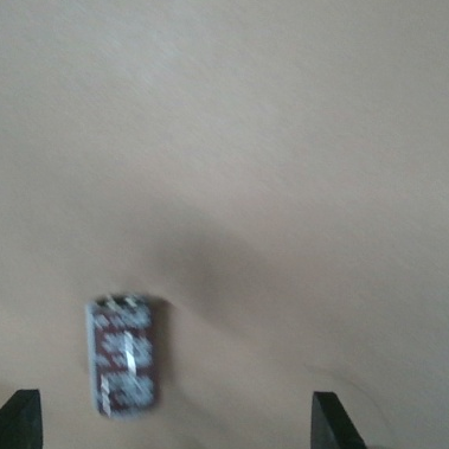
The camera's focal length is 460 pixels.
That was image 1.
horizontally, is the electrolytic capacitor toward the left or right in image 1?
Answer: Left.
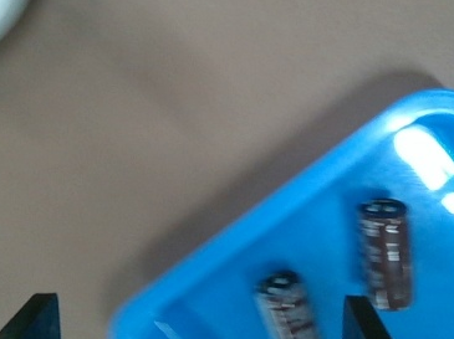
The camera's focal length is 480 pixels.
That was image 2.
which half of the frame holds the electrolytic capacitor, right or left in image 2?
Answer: Right.
